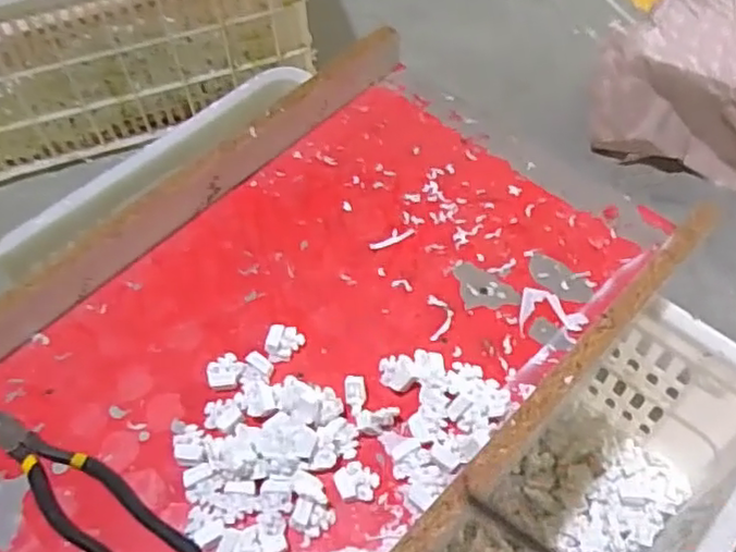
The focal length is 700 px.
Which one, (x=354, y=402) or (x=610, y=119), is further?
(x=610, y=119)

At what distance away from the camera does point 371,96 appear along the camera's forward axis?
2.363 ft

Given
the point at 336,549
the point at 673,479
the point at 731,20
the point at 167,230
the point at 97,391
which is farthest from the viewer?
the point at 731,20

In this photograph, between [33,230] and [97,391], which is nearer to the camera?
[97,391]

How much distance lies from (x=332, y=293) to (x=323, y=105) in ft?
0.694

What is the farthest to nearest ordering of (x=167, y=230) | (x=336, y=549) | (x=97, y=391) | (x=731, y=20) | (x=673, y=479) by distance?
(x=731, y=20) > (x=673, y=479) > (x=167, y=230) > (x=97, y=391) > (x=336, y=549)

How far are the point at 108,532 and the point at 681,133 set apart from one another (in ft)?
3.032

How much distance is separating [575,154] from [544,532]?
0.582m

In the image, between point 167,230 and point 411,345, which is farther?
point 167,230

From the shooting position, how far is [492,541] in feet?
2.316

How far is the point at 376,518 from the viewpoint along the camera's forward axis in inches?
19.55

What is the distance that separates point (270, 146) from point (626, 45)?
58.5 centimetres

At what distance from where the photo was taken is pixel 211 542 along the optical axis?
478mm

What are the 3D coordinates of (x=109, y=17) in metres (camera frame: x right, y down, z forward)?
(-0.360, -0.359, 0.944)

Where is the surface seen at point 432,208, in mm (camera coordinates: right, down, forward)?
(59, -63, 646)

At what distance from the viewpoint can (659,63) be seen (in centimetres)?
95.3

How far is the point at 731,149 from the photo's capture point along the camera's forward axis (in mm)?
1034

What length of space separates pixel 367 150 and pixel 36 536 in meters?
0.433

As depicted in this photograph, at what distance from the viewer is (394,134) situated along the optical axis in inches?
27.47

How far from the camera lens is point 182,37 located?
39.61 inches

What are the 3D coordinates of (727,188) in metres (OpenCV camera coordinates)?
(0.529, -0.130, 1.051)

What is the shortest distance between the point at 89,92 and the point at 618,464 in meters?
0.870

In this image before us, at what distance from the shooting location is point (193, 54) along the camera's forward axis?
1033 mm
